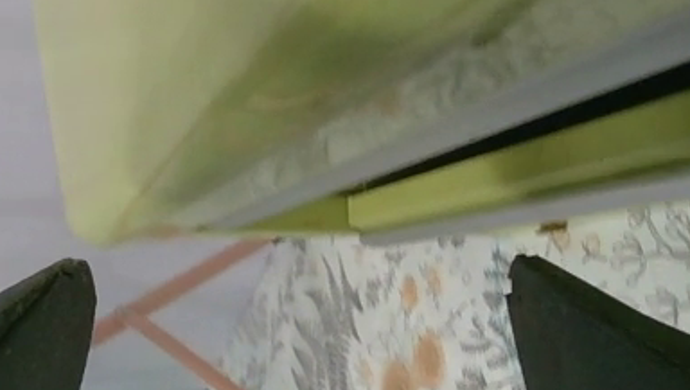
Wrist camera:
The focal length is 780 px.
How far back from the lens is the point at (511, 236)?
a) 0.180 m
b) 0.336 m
b)
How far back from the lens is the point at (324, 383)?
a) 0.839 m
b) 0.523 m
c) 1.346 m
b)
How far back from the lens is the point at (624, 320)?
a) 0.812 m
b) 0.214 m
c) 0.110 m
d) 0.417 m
c)
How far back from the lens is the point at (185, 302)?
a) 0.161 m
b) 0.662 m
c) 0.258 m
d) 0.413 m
b)
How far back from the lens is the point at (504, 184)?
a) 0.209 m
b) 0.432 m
a)
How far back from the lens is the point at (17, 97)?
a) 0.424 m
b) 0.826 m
a)
